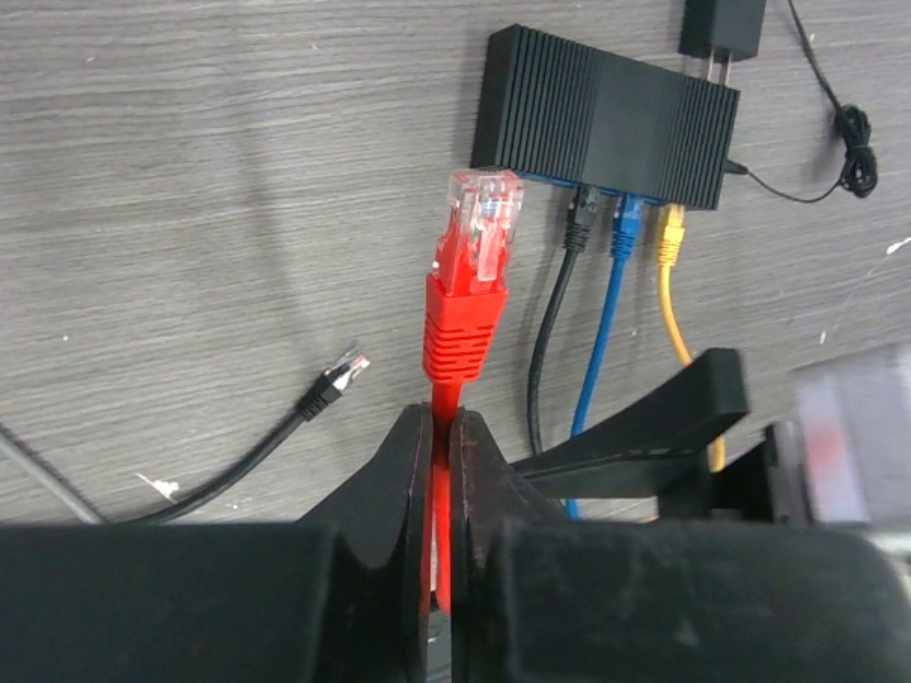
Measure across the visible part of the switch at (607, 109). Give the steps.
Physical span: about 6.6 cm
Edges: (591, 188), (618, 55)
Span in the image = sqrt((618 - 591)^2 + (188 - 55)^2) = 136 px
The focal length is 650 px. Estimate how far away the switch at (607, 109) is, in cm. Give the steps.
Distance from the camera = focal length * physical span / span in the image = 650 * 6.6 / 136 = 31.5 cm
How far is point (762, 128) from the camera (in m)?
0.395
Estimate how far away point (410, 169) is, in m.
0.322
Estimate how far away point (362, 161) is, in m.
0.312
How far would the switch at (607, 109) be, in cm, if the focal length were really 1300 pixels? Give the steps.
Distance from the camera = focal length * physical span / span in the image = 1300 * 6.6 / 136 = 63.1 cm
